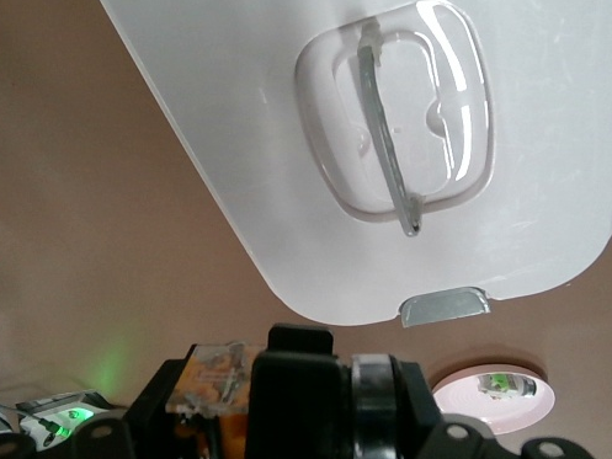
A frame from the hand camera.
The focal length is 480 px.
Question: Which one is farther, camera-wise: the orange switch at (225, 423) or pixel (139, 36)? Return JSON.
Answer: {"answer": "pixel (139, 36)"}

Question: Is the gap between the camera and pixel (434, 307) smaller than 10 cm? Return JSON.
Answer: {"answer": false}

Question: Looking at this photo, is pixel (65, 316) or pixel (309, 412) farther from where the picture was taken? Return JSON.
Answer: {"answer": "pixel (65, 316)"}

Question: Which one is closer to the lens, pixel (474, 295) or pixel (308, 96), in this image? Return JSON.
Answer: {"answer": "pixel (308, 96)"}

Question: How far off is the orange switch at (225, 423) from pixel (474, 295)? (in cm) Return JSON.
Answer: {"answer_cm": 26.2}

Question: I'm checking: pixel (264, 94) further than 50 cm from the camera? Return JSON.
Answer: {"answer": false}

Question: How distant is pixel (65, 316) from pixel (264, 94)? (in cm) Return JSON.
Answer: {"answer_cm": 52.5}

